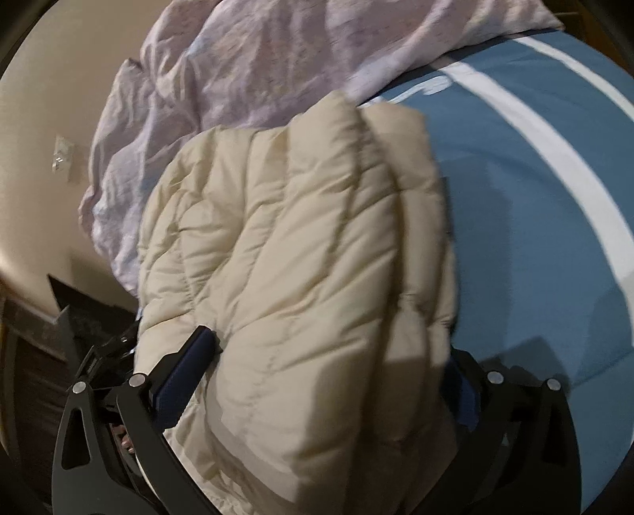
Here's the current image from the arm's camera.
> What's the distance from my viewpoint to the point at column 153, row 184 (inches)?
about 15.1 inches
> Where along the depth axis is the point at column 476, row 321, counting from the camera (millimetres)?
about 95 millimetres
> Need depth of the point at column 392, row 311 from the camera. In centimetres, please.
about 8.0 centimetres
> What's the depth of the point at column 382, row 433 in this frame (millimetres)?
about 67 millimetres
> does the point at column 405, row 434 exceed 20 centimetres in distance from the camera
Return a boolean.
false
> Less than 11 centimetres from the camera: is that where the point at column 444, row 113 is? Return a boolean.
false
